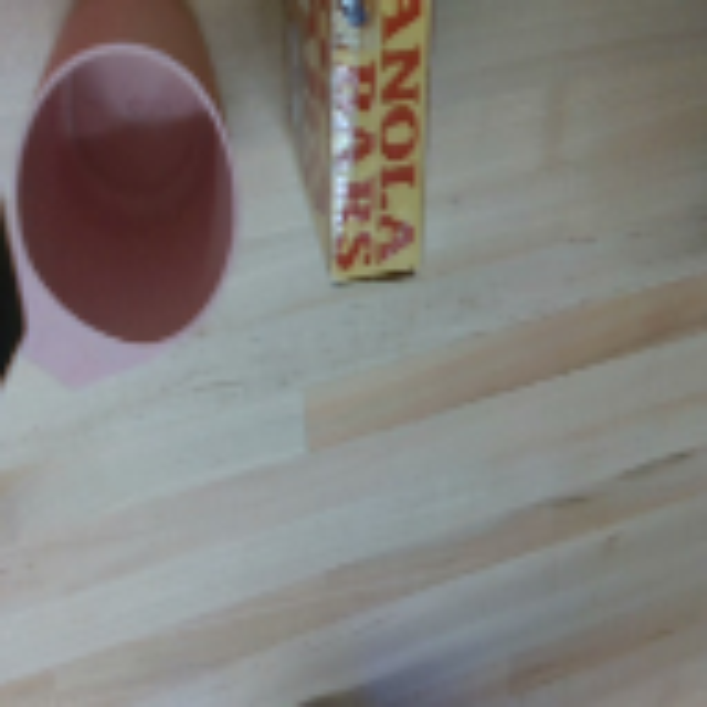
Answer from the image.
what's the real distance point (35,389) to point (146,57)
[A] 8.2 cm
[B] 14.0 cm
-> [B] 14.0 cm
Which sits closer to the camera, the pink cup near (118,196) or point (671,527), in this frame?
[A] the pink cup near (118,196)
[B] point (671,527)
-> [A] the pink cup near (118,196)
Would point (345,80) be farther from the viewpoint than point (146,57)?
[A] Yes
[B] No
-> [B] No
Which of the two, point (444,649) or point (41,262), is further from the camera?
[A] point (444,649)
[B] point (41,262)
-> [A] point (444,649)
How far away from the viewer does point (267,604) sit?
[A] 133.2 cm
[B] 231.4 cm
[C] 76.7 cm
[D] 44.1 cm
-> [D] 44.1 cm
